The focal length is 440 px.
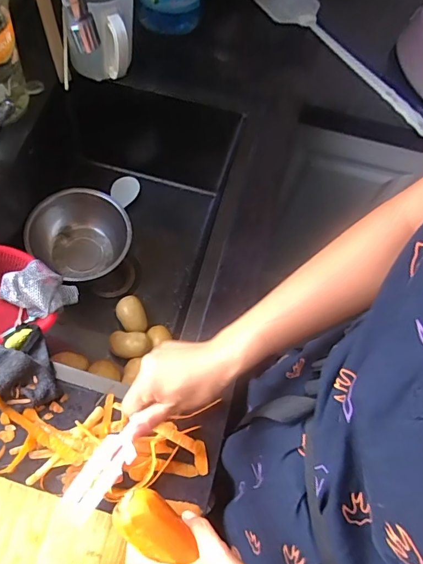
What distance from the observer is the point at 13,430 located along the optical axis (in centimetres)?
51.0

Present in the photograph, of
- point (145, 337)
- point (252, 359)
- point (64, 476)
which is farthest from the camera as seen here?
point (145, 337)

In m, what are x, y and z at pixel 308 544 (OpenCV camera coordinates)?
(0.083, 0.232, 0.369)

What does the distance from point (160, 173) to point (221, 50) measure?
32.6 centimetres

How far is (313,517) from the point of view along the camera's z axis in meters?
0.364

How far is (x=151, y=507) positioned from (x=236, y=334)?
0.609 feet

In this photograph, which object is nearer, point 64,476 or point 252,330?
point 252,330

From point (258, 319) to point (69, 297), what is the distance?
1.154 ft

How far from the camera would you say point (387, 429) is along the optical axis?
0.279 metres

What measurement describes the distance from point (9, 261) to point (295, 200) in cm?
63.1

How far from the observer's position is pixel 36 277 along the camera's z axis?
641 millimetres

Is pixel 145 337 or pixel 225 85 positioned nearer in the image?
pixel 145 337

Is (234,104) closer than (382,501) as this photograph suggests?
No

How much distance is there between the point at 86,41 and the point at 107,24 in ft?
1.018

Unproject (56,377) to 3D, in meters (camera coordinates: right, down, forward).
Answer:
(-0.213, 0.132, 0.555)

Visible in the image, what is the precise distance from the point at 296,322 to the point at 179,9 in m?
0.726

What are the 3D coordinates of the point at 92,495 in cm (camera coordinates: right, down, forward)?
(-11.1, 20.0, 36.7)

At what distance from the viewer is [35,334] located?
1.896 ft

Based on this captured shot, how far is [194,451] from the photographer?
527 mm

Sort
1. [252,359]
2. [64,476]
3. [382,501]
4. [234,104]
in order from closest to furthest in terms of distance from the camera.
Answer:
1. [382,501]
2. [252,359]
3. [64,476]
4. [234,104]

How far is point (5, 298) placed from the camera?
64.8cm

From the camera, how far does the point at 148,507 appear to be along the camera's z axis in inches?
12.99

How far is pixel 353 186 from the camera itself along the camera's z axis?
40.54 inches
